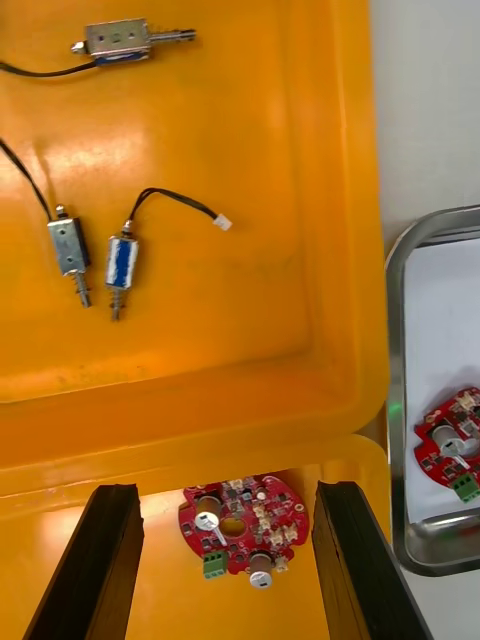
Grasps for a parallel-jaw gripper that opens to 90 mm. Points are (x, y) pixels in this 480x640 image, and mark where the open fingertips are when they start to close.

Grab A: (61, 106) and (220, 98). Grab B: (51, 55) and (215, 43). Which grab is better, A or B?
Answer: B

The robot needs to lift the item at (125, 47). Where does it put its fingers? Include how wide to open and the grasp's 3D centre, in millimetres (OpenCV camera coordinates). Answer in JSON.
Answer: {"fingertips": [[126, 4], [141, 86]], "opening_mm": 38, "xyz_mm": [-50, -136, 201]}

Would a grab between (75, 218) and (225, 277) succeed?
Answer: No

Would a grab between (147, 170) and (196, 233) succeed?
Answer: No

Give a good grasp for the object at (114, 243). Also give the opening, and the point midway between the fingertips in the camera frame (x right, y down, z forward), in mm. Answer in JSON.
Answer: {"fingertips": [[101, 305], [206, 190]], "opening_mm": 90, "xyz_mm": [-44, -35, 225]}

